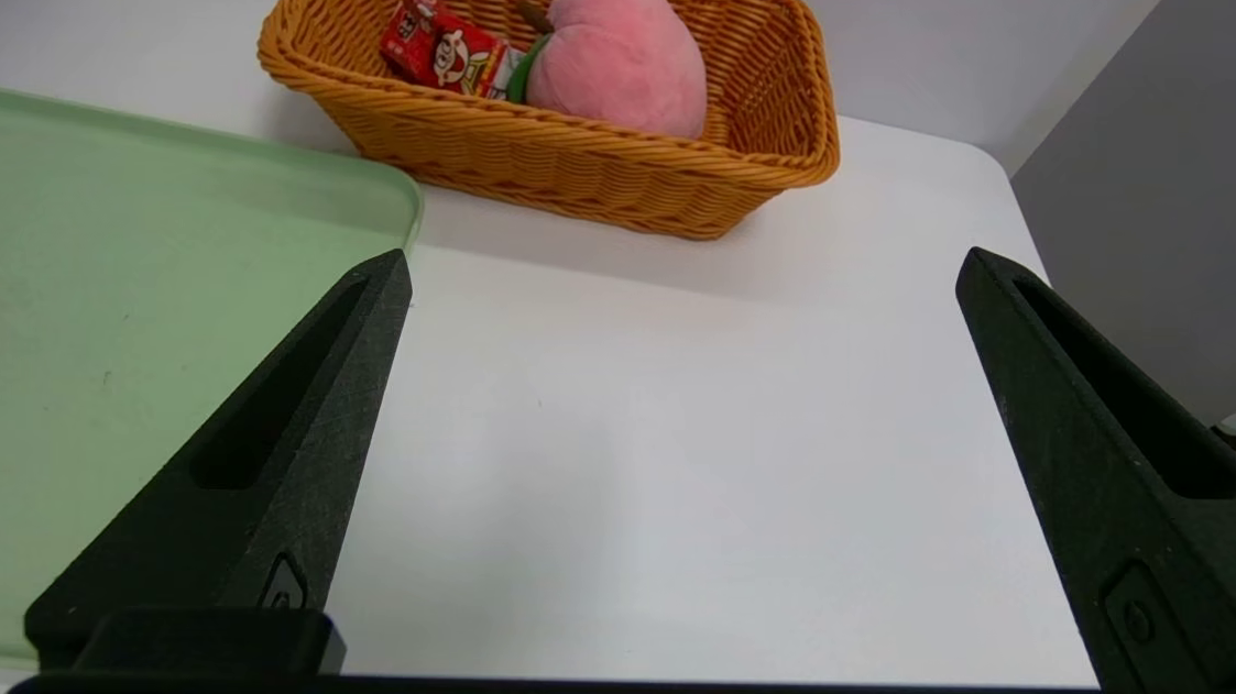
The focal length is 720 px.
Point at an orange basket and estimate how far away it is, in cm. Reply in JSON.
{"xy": [504, 151], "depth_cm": 36.7}
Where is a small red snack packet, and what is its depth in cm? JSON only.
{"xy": [450, 57], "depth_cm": 40.9}
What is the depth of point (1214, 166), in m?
0.576
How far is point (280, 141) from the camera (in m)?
0.414
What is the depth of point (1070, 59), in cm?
50.7
